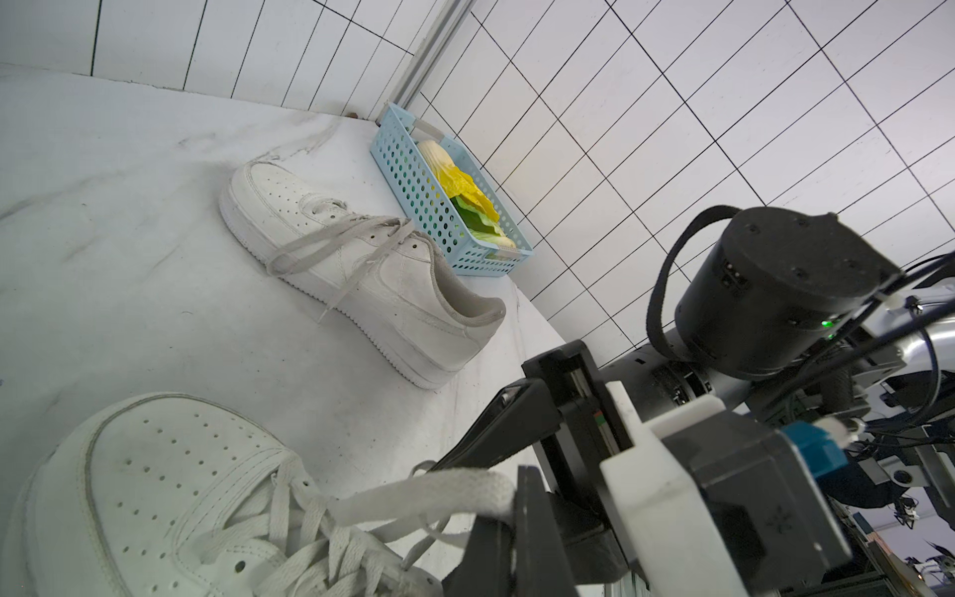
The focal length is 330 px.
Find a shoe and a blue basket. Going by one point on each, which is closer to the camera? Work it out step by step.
Shoe: at (359, 262), depth ≈ 29.8 cm
Blue basket: at (475, 257), depth ≈ 51.0 cm
Comparison: 29.8 < 51.0
Answer: shoe
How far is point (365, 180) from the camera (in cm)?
50.2
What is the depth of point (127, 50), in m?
0.311
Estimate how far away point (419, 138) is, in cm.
60.6
